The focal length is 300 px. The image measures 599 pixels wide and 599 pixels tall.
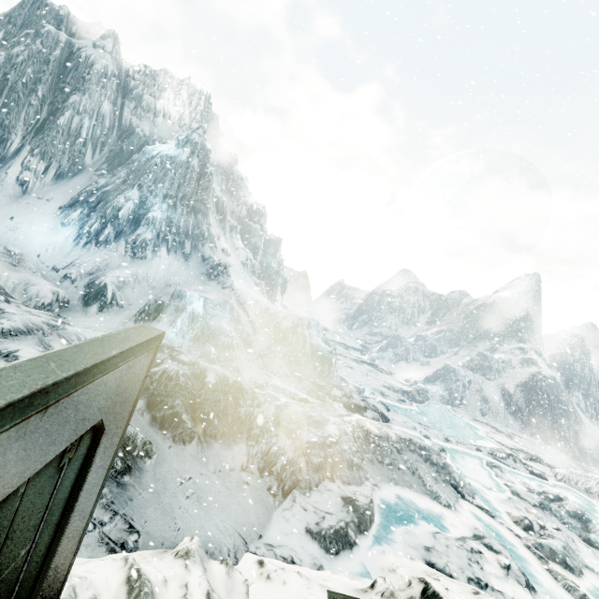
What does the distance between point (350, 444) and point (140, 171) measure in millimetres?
27848

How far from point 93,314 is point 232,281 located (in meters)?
10.7

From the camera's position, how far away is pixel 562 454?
3950 centimetres

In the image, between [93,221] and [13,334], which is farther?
[93,221]

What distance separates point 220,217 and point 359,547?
35.2 metres

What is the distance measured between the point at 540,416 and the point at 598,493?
896 inches

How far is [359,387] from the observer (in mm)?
29875

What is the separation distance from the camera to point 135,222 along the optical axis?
25.3 meters

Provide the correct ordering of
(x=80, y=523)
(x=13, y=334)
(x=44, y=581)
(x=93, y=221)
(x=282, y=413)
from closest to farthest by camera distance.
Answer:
(x=44, y=581)
(x=80, y=523)
(x=13, y=334)
(x=282, y=413)
(x=93, y=221)

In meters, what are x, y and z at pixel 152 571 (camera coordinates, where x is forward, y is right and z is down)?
(5.58, -2.75, 5.06)

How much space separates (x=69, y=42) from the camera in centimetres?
2980

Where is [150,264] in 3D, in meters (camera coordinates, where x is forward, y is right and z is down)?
(24.73, -12.33, -2.90)

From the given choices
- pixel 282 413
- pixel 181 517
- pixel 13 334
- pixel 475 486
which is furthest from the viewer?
pixel 475 486

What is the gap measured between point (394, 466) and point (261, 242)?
34.4m

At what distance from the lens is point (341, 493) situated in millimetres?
11625

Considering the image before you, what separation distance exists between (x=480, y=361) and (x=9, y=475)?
63.6 meters

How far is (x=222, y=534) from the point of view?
7668mm

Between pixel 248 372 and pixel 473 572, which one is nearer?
pixel 473 572

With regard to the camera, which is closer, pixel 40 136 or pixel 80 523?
pixel 80 523

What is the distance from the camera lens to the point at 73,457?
1220 millimetres

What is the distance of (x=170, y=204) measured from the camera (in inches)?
1074

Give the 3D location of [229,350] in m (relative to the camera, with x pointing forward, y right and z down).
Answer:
(19.89, -4.63, 3.39)

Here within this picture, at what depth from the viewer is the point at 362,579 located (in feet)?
27.5
